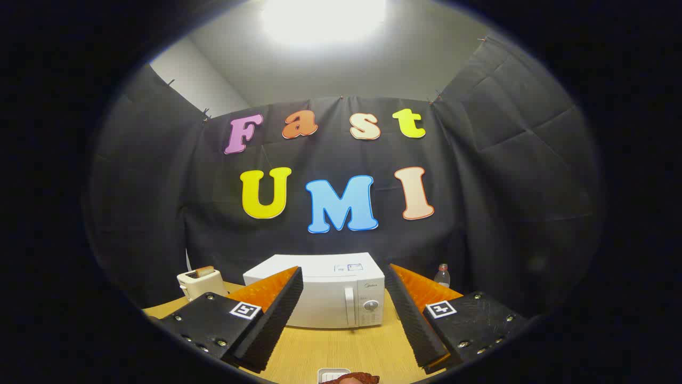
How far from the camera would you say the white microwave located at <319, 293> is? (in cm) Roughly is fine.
Estimated at 38 centimeters.
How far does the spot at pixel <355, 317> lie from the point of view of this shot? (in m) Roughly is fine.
0.38 meters, roughly.
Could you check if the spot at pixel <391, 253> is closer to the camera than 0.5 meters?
No.
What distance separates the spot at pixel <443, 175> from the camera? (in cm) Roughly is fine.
81 centimeters.
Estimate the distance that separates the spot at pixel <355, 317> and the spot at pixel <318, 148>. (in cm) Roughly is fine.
Around 90 centimeters, point to point.
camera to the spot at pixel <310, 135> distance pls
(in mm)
The depth is 939 millimeters.
